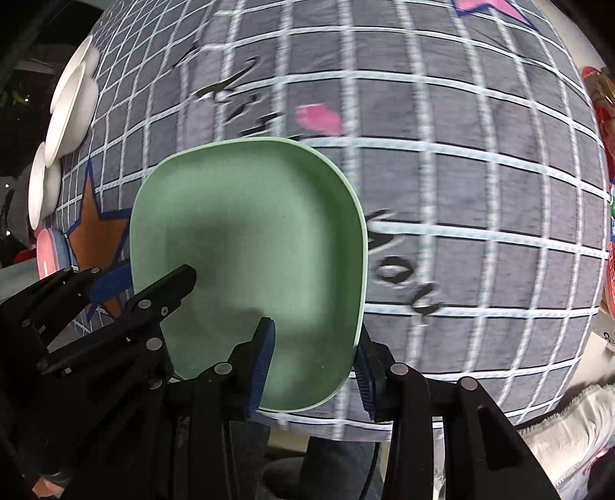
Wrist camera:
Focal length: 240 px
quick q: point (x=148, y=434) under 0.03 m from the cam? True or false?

False

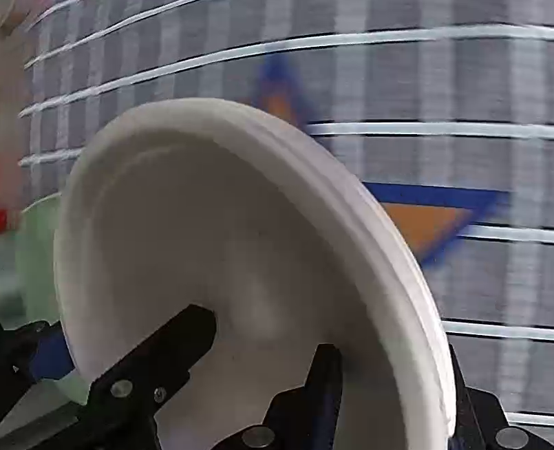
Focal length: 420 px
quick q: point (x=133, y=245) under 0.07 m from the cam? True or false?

False

